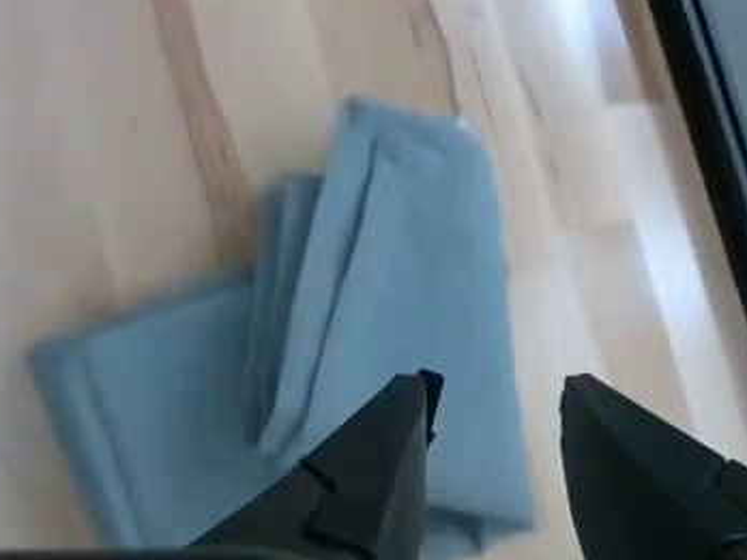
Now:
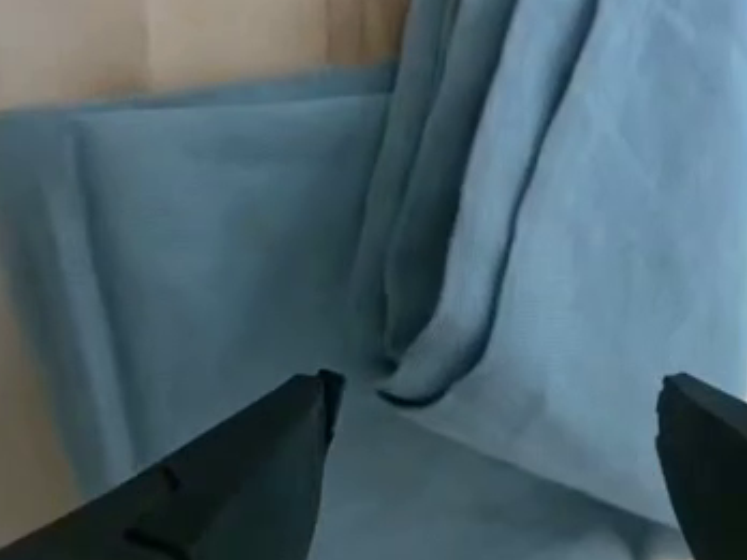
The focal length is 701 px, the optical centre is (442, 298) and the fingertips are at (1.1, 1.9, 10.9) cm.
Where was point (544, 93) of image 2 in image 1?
[335, 272]
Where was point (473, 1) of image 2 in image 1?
[288, 223]
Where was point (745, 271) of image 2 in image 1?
[506, 354]
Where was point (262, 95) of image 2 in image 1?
[179, 302]
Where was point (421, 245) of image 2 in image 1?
[276, 374]
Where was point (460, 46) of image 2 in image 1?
[283, 253]
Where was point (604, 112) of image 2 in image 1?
[377, 273]
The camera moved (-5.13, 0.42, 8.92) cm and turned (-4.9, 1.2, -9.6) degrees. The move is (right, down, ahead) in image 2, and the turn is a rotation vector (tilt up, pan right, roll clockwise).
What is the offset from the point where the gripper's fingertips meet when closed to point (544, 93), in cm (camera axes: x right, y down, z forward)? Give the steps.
Same point in image 1: (335, 272)
Lens distortion: small
Without the rotation = (335, 272) rotated by (4.9, -1.2, 9.6) degrees = (330, 193)
Disparity in x = 330 - 544 = -214 px
Pixels from centre = 330 - 442 = -112 px
Depth = (focal length * move right - pixels from centre * move ahead) / disparity = (701 * (-5.13) - (-112) * 8.92) / (-214) = (-3596.13 - (-999.04)) / (-214) = -2597.09 / (-214) = 12.1 cm
Right of the camera = (x - centre x) * depth / focal length = (544 - 442) * 12.1 / 701 = 1.8 cm
Down from the camera = (y - centre y) * depth / focal length = (93 - 298) * 12.1 / 701 = -3.5 cm
From the fingertips = (right, down, depth) - fingertips = (1.8, -3.5, 12.1) - (1.1, 1.9, 10.9) = (0.7, -5.4, 1.2) cm
Between the fingers? no
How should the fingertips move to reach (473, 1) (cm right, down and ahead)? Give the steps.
Same point in image 1: (288, 223)
Lens distortion: small
Without the rotation = (288, 223) rotated by (4.9, -1.2, 9.6) degrees = (290, 135)
Disparity in x = 290 - 473 = -183 px
Pixels from centre = 290 - 442 = -152 px
Depth = (focal length * move right - pixels from centre * move ahead) / disparity = (701 * (-5.13) - (-152) * 8.92) / (-183) = (-3596.13 - (-1355.84)) / (-183) = -2240.29 / (-183) = 12.2 cm
Right of the camera = (x - centre x) * depth / focal length = (473 - 442) * 12.2 / 701 = 0.5 cm
Down from the camera = (y - centre y) * depth / focal length = (1 - 298) * 12.2 / 701 = -5.2 cm
From the fingertips = (right, down, depth) - fingertips = (0.5, -5.2, 12.2) - (1.1, 1.9, 10.9) = (-0.6, -7.1, 1.3) cm
Between the fingers? no
